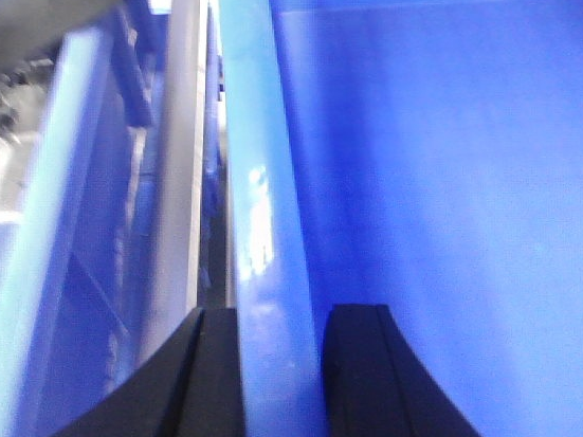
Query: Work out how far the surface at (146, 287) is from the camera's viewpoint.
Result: 0.368 meters
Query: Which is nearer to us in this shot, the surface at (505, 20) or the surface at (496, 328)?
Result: The surface at (496, 328)
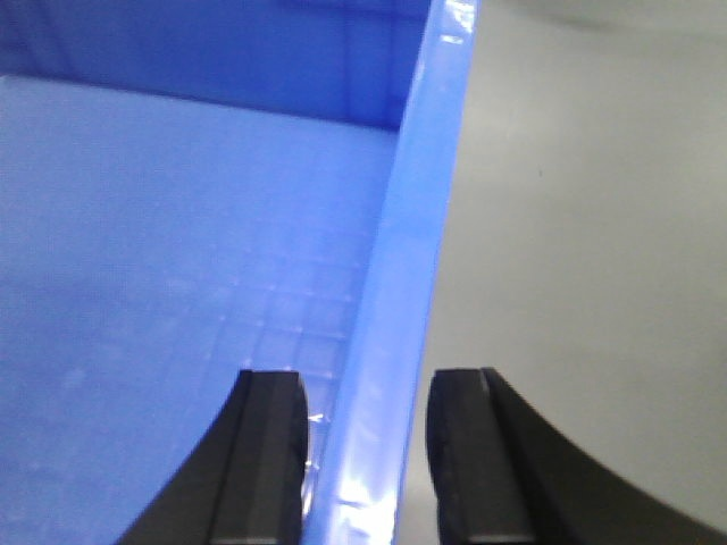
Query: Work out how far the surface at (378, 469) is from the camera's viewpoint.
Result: 0.144 meters
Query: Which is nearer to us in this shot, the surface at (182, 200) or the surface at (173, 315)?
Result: The surface at (173, 315)
